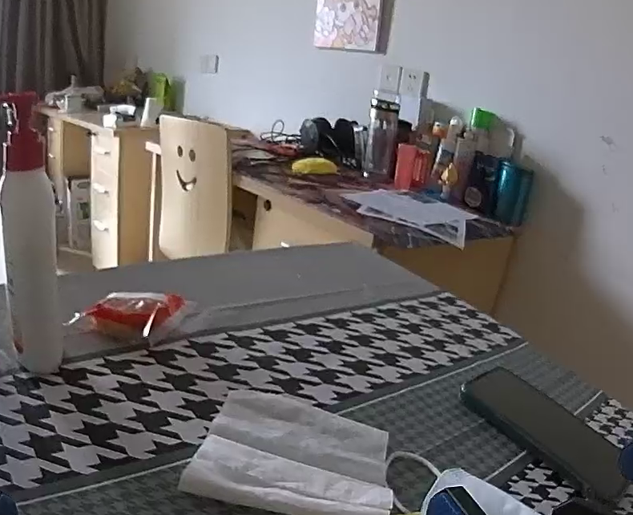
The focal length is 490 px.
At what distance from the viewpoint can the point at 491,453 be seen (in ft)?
1.022

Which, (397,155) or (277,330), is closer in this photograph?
(277,330)

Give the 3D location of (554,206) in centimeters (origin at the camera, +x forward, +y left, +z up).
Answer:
(107.0, -56.5, 13.9)

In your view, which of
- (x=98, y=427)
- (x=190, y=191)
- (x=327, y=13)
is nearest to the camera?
(x=98, y=427)

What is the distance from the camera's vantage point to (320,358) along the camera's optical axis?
0.386m

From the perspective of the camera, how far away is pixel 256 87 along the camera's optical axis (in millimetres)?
1865

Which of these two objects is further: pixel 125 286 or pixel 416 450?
pixel 125 286

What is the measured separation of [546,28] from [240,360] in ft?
3.628

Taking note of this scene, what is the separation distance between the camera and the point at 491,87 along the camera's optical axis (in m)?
1.155

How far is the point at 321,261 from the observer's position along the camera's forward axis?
23.76 inches

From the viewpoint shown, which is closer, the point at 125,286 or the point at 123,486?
the point at 123,486

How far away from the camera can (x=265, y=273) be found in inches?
20.90

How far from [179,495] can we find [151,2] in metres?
2.904

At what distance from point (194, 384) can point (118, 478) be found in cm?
10.1

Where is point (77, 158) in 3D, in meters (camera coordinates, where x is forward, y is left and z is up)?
(2.250, 1.167, 0.539)

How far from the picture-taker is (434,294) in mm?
574

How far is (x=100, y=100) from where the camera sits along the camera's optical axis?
2.495m

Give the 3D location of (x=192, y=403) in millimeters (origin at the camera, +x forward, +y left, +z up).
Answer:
(303, 79, -94)

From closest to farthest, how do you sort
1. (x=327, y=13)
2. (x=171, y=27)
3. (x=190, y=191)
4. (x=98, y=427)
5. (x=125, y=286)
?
(x=98, y=427) < (x=125, y=286) < (x=190, y=191) < (x=327, y=13) < (x=171, y=27)

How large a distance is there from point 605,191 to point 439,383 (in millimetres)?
846

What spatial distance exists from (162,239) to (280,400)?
1.128 metres

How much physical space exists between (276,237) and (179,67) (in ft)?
5.695

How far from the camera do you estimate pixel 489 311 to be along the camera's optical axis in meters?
1.198
